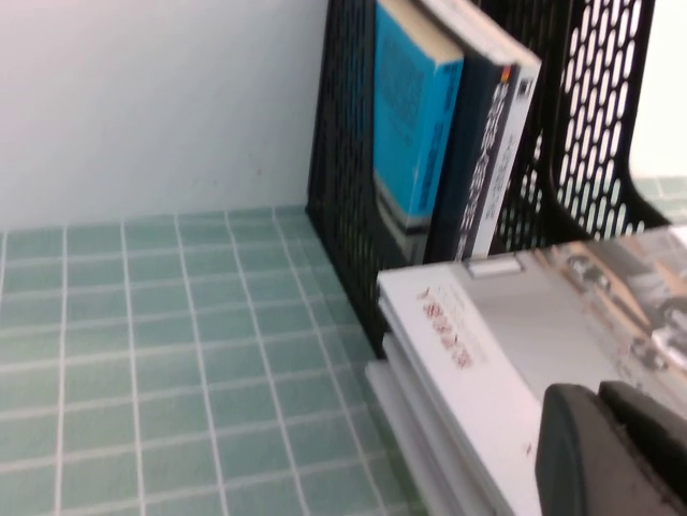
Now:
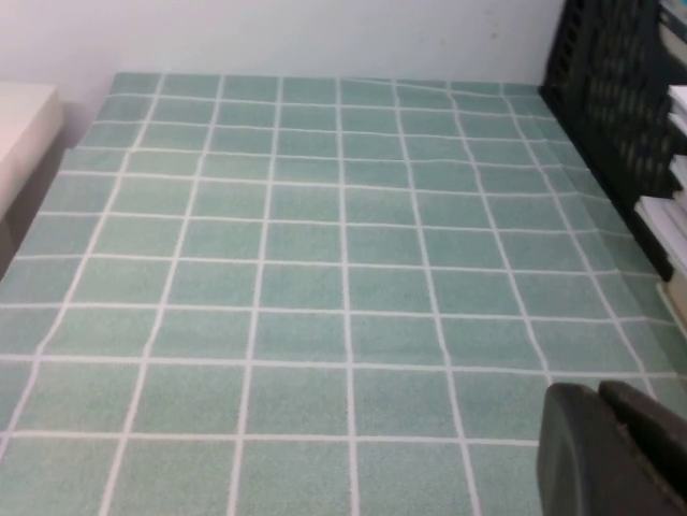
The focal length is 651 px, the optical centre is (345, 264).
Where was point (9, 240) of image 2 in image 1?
out of view
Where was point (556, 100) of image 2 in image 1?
[318, 222]
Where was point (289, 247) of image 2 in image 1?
[85, 436]
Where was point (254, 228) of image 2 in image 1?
[50, 420]
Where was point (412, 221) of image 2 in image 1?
[199, 382]
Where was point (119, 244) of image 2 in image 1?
out of view
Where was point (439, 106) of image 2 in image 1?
[219, 241]
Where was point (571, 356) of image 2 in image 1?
[329, 501]
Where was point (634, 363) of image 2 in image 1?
[376, 498]
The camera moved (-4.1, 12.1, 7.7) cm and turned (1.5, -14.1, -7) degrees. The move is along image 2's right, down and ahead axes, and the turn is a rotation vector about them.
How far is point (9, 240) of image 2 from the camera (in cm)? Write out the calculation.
In image 1: out of view, so can't triangulate
Depth ≈ 49.0 cm
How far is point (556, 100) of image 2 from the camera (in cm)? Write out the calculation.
In image 1: (318, 222)
Lens distortion: small
Without the rotation = (318, 222) rotated by (-1.5, 14.1, 7) degrees = (484, 245)
Shift in y = 245 - 100 = 145 px
Pixels from centre = 245 - 264 = -19 px
Depth = (focal length · move down - pixels from centre · move ahead) / shift = (651 · 12.1 - (-19) · 7.7) / 145 = (7877.1 - (-146.3)) / 145 = 8023.4 / 145 = 55.3 cm
